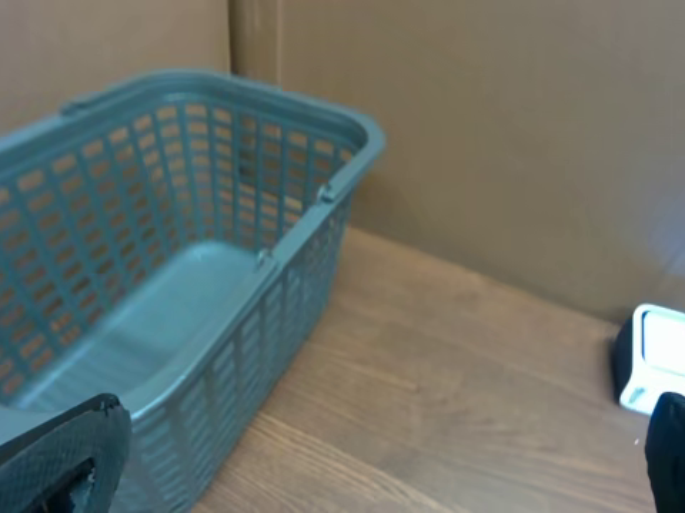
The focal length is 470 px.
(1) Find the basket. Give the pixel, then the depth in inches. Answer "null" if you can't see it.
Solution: 204,171, 25.3 inches
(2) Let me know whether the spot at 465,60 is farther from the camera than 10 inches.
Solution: Yes
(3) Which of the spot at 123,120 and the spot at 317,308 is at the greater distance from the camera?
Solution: The spot at 317,308
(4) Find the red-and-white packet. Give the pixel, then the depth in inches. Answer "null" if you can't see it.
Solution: null
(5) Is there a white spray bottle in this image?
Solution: No
